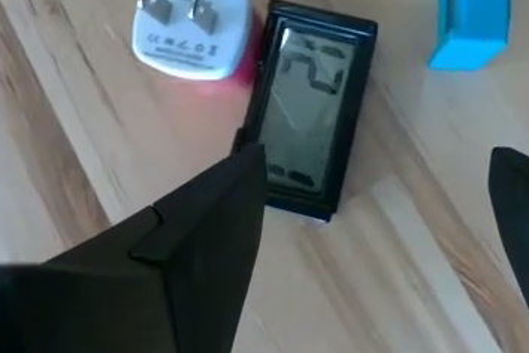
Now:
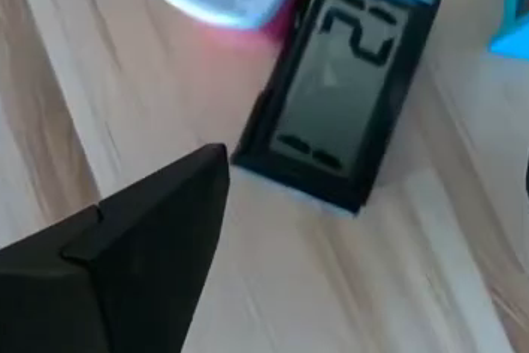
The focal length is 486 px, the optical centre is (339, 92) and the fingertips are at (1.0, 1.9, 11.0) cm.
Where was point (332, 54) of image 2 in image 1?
[293, 90]
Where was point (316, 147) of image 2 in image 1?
[289, 169]
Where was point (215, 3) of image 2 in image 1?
[188, 63]
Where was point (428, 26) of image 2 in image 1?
[370, 55]
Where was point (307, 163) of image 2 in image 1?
[283, 184]
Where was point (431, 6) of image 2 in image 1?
[370, 38]
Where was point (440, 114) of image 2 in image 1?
[394, 128]
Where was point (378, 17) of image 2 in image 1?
[328, 53]
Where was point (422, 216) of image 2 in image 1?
[390, 217]
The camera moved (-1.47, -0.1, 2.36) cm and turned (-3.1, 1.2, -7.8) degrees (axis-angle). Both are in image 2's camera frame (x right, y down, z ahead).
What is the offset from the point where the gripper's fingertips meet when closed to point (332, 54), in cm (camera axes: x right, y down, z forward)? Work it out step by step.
In image 1: (293, 90)
Lens distortion: small
Without the rotation = (293, 90) rotated by (3.1, -1.2, 7.8) degrees = (285, 57)
Parallax in x = 285 - 332 = -47 px
Pixels from centre = 285 - 339 = -54 px
Depth = (focal length * move right - pixels from centre * move ahead) / parallax = (486 * (-1.47) - (-54) * 2.36) / (-47) = (-714.42 - (-127.44)) / (-47) = -586.98 / (-47) = 12.5 cm
Right of the camera = (x - centre x) * depth / focal length = (332 - 339) * 12.5 / 486 = -0.2 cm
Down from the camera = (y - centre y) * depth / focal length = (54 - 92) * 12.5 / 486 = -1.0 cm
Offset = (right, down, depth) - fingertips = (-0.2, -1.0, 12.5) - (1.0, 1.9, 11.0) = (-1.2, -2.9, 1.5) cm
Between the fingers? no
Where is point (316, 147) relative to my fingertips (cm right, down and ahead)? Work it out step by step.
In image 1: (289, 169)
Lens distortion: small
Without the rotation = (289, 169) rotated by (3.1, -1.2, 7.8) degrees = (271, 134)
Parallax in x = 271 - 316 = -45 px
Pixels from centre = 271 - 339 = -68 px
Depth = (focal length * move right - pixels from centre * move ahead) / parallax = (486 * (-1.47) - (-68) * 2.36) / (-45) = (-714.42 - (-160.48)) / (-45) = -553.94 / (-45) = 12.3 cm
Right of the camera = (x - centre x) * depth / focal length = (316 - 339) * 12.3 / 486 = -0.6 cm
Down from the camera = (y - centre y) * depth / focal length = (147 - 92) * 12.3 / 486 = 1.4 cm
Offset = (right, down, depth) - fingertips = (-0.6, 1.4, 12.3) - (1.0, 1.9, 11.0) = (-1.6, -0.5, 1.3) cm
Between the fingers? maybe
